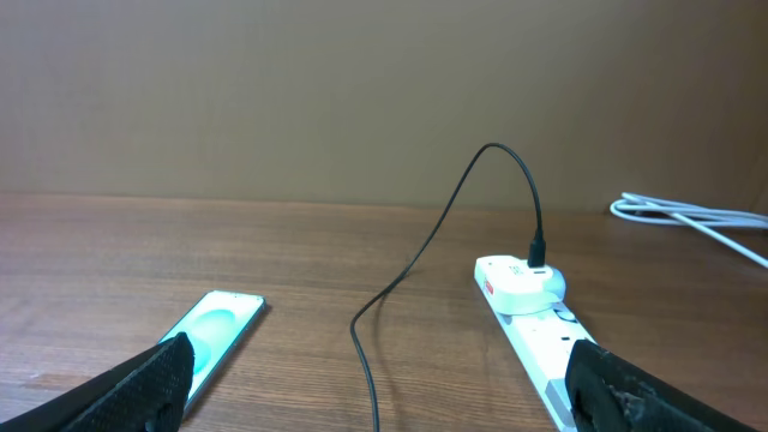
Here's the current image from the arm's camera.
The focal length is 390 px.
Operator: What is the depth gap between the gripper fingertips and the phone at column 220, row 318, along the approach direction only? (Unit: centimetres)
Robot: 23.1 centimetres.
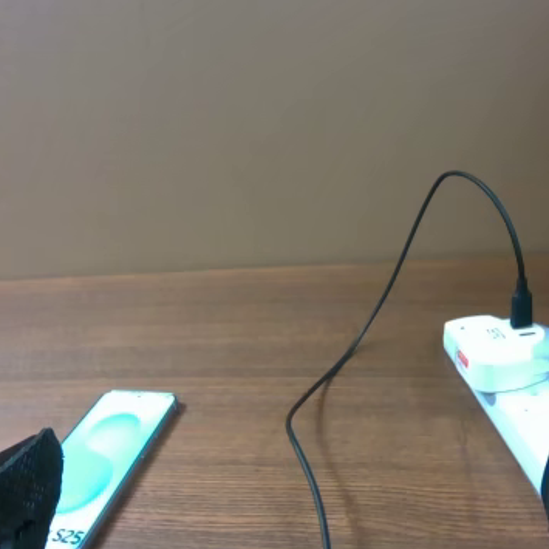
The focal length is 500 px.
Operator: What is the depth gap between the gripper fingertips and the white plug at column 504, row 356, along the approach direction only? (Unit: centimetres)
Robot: 21.7 centimetres.
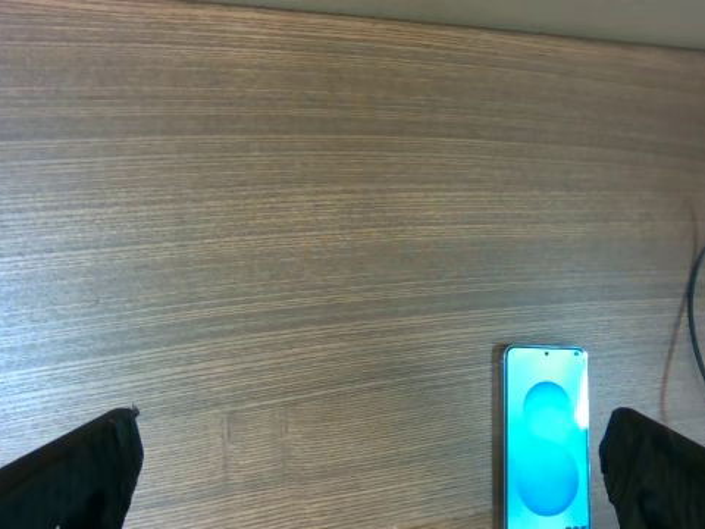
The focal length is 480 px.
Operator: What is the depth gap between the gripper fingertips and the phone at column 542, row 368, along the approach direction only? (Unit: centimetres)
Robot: 21.6 centimetres.
